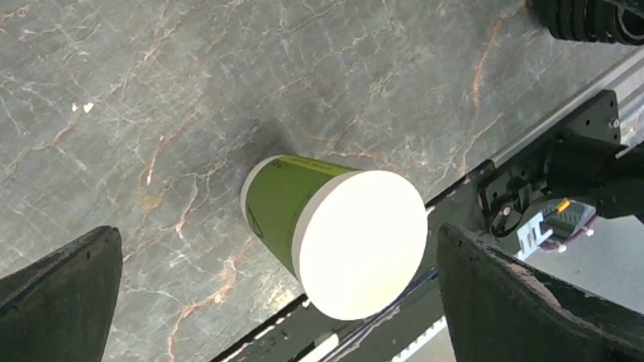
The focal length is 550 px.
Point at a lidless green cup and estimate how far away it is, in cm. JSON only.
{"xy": [335, 215], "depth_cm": 29.6}
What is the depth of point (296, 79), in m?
0.390
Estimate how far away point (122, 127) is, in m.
0.339
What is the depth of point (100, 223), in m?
0.346
